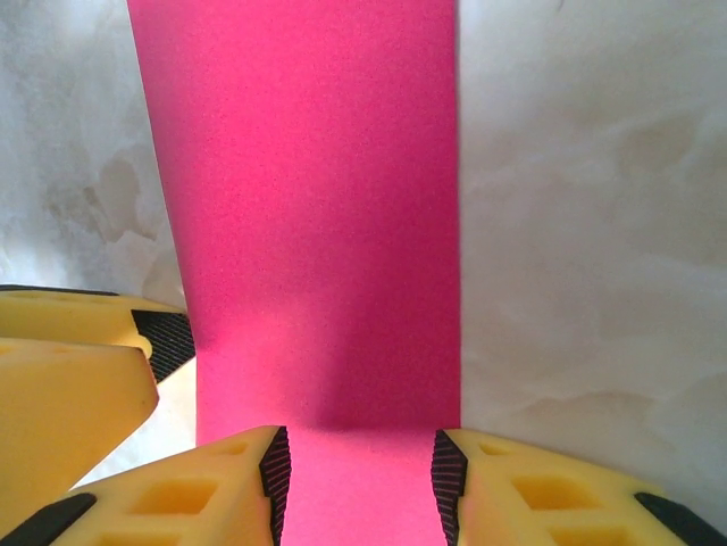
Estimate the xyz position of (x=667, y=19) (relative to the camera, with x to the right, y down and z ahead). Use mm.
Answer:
(38, -32, 56)

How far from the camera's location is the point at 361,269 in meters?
0.094

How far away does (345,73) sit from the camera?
3.34 inches

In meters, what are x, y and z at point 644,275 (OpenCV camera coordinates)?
(0.040, 0.000, 0.064)

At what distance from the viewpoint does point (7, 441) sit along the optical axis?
73 millimetres

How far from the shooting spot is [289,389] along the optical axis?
0.115m

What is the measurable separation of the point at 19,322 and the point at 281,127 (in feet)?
0.326

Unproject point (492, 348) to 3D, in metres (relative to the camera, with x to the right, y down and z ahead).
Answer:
(0.023, 0.013, 0.081)

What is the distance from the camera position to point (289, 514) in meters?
0.130

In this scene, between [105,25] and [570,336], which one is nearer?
[570,336]

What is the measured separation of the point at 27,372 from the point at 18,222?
0.579 feet

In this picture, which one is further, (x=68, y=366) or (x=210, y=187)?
(x=210, y=187)

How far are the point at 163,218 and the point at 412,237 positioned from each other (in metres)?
0.087

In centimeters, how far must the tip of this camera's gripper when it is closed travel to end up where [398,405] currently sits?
1.1

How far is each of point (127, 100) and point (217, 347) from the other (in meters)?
0.078

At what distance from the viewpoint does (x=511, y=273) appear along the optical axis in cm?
7.5

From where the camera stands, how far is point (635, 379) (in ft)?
0.222

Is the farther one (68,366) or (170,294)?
(170,294)

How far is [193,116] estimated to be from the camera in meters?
0.115

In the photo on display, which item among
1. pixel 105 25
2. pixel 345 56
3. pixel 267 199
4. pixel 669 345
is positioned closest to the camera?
pixel 669 345

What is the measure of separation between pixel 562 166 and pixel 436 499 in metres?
0.070

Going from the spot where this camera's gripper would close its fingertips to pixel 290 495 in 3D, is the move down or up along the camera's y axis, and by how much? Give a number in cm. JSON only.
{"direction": "down", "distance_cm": 2.7}

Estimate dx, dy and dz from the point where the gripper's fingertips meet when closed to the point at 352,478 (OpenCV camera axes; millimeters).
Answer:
(-3, 14, 17)

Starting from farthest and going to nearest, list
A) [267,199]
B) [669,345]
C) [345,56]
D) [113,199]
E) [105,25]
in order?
[113,199] > [105,25] > [267,199] > [345,56] > [669,345]

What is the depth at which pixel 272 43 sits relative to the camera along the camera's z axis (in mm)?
94

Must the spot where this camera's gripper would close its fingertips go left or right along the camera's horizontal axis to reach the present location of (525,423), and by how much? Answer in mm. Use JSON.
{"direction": "right", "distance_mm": 29}

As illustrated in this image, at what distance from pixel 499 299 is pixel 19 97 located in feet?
0.663
